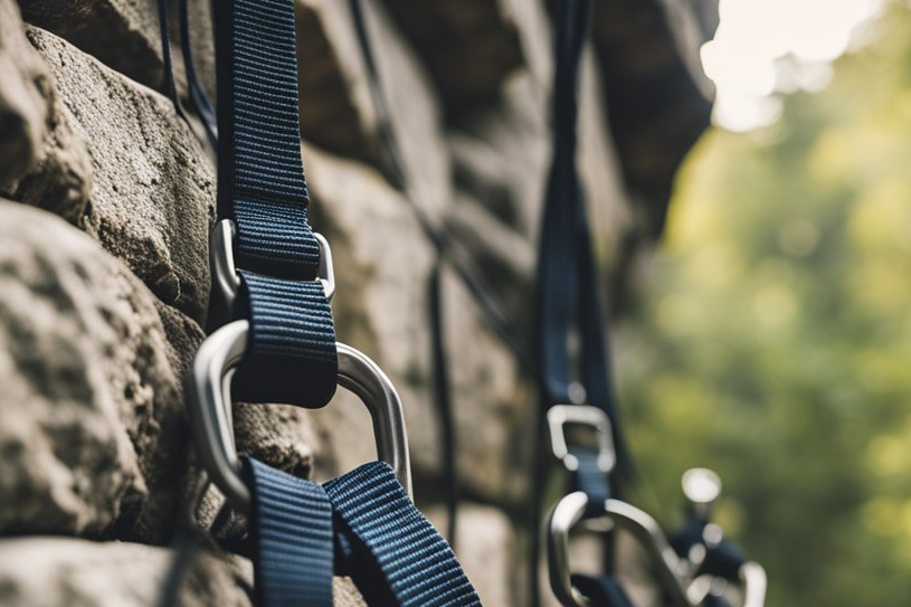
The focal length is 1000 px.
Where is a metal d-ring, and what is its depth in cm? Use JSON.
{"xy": [220, 408], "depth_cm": 32.0}
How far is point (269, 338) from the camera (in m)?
0.339
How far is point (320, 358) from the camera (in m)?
0.349
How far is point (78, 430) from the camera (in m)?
0.300
